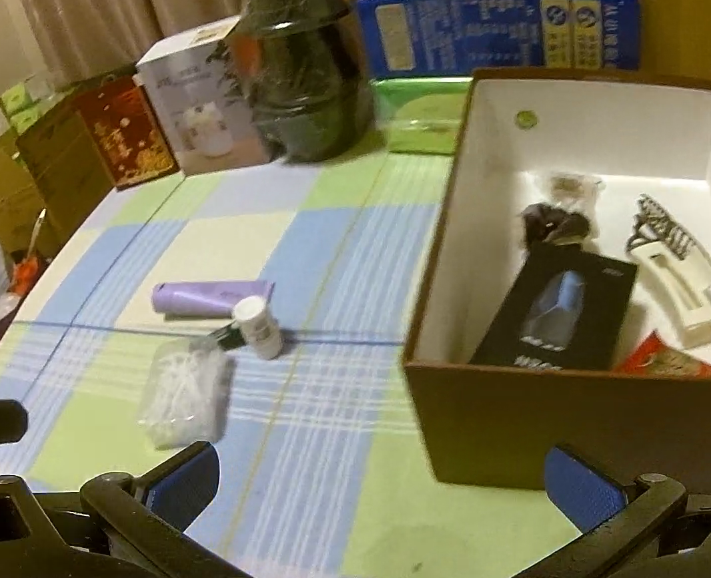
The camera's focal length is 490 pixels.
**How far off is the brown box at (x=617, y=426) from whoever took this picture?**
19.5 cm

**Give me the depth of the black carton at (x=557, y=313).**
29.1 cm

**Estimate how far from the lens the white clip at (x=684, y=293) is.**
29.9 cm

**quick q: the surface at (x=583, y=496) under 5 cm from the cam? True or false?**
false

**distance from camera to the surface at (x=377, y=382)?**
34.6 cm

**Identify the one closer to the camera: the surface at (x=226, y=351) or the surface at (x=663, y=268).**
the surface at (x=663, y=268)

